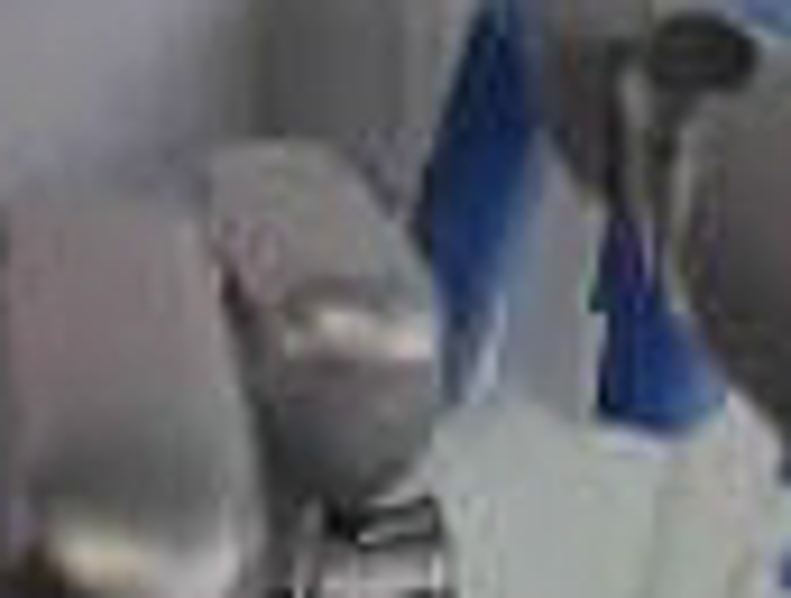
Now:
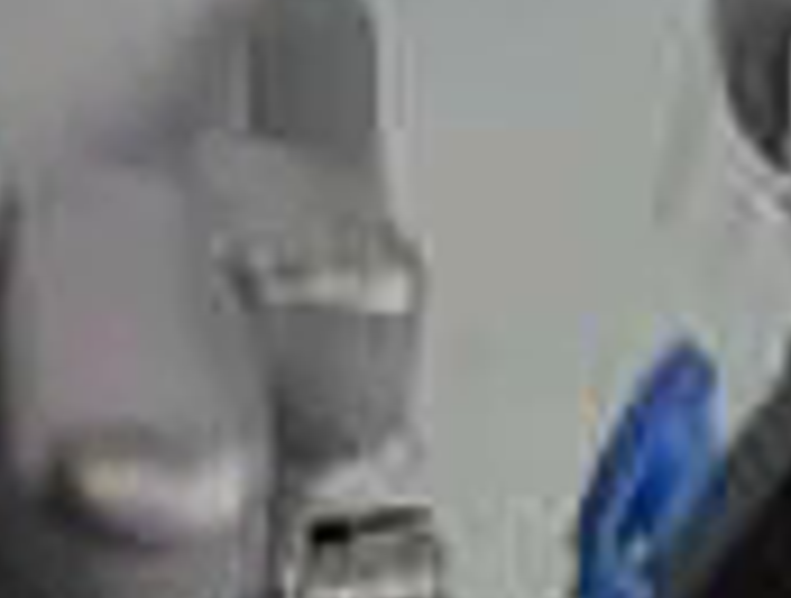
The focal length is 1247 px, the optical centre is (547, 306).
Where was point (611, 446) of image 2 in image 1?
out of view
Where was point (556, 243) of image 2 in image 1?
out of view
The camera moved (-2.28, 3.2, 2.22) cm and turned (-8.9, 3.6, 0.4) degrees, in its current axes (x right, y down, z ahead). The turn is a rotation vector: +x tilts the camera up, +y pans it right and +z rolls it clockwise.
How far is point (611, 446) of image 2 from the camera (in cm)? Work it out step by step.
Match in image 1: out of view, so can't triangulate
Depth ≈ 34.4 cm
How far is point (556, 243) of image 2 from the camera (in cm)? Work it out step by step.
Match in image 1: out of view, so can't triangulate
Depth ≈ 24.9 cm
